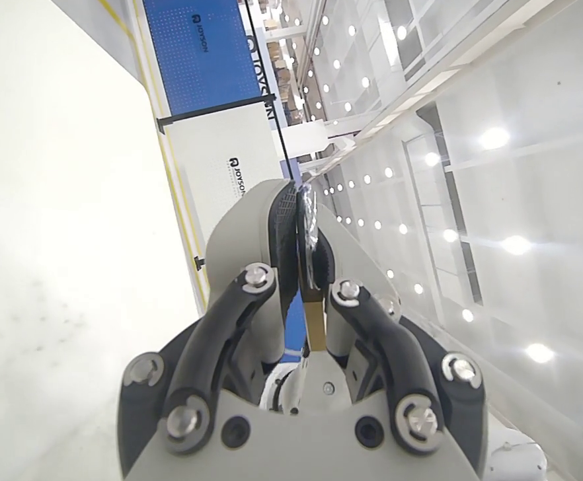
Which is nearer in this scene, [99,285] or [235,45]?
[99,285]

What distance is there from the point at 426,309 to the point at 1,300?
7.95 m

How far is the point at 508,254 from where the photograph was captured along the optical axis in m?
4.49

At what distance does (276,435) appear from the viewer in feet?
0.26

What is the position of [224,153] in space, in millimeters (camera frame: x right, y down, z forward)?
(-504, -653, 2354)

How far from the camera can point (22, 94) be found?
0.30 m

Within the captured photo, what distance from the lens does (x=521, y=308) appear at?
15.450 feet

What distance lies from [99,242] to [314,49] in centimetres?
890.2

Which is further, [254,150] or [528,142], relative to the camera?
[528,142]

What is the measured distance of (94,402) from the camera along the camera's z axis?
32.0cm

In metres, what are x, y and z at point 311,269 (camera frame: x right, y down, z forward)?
(0.009, 0.012, 0.138)

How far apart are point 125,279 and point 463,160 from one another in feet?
18.10

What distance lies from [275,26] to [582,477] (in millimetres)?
10423

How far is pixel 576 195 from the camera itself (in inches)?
126.38

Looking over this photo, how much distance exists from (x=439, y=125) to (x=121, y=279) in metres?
6.06

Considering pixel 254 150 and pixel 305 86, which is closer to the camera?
pixel 254 150

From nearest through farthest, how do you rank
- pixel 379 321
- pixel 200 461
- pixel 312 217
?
1. pixel 200 461
2. pixel 379 321
3. pixel 312 217

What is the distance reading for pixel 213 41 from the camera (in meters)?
2.28

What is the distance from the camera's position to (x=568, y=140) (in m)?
3.06

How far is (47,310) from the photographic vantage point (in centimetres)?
28.5

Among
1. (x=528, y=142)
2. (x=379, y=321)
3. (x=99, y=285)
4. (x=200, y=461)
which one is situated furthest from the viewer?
(x=528, y=142)

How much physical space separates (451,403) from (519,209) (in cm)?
500.7

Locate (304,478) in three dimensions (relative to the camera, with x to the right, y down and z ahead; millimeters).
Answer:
(3, 51, 70)
